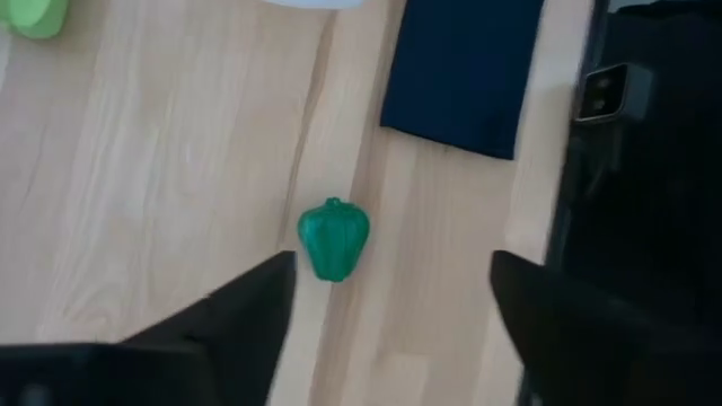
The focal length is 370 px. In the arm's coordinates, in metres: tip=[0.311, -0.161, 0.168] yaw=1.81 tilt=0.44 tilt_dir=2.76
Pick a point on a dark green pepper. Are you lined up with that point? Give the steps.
Dark green pepper: at (334, 224)
Going straight down, the gripper lands at: (320, 234)
Error right in the image ≈ 0.011 m
Error up in the image ≈ 0.007 m
Image right, in the arm's axes = (cos(yaw), sin(yaw)) = (cos(1.81), sin(1.81)) = (-0.237, 0.972)
Image up, in the arm's axes = (-sin(yaw), cos(yaw)) = (-0.972, -0.237)
Move = error right × image right + error up × image up = 0.011 × (-0.237, 0.972) + 0.007 × (-0.972, -0.237) = (-0.009, 0.009) m
New position = tip + move = (0.311, -0.161) + (-0.009, 0.009) = (0.302, -0.152) m
Length of the move = √((-0.009)² + 0.009²) = 0.013 m
Lined up (within 0.02 m)? 0.013 < 0.02, so yes
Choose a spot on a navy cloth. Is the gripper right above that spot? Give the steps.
Navy cloth: at (465, 46)
Going straight down, the gripper lands at: (320, 234)
Error right in the image ≈ 0.117 m
Error up in the image ≈ 0.149 m
Image right, in the arm's axes = (cos(yaw), sin(yaw)) = (cos(1.81), sin(1.81)) = (-0.237, 0.972)
Image up, in the arm's axes = (-sin(yaw), cos(yaw)) = (-0.972, -0.237)
Move = error right × image right + error up × image up = 0.117 × (-0.237, 0.972) + 0.149 × (-0.972, -0.237) = (-0.173, 0.078) m
New position = tip + move = (0.311, -0.161) + (-0.173, 0.078) = (0.138, -0.083) m
Length of the move = √((-0.173)² + 0.078²) = 0.190 m
Lined up (within 0.02 m)? 0.190 ≥ 0.02, so no
